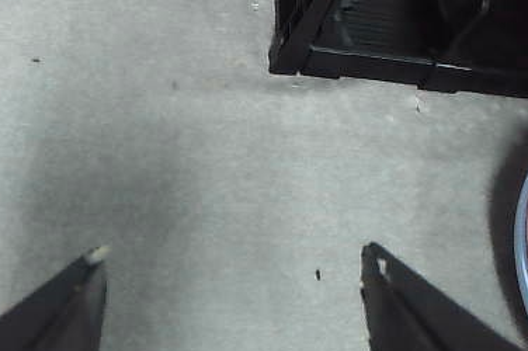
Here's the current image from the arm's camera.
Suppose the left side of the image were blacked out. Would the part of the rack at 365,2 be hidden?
No.
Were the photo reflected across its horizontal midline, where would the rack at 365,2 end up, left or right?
Right.
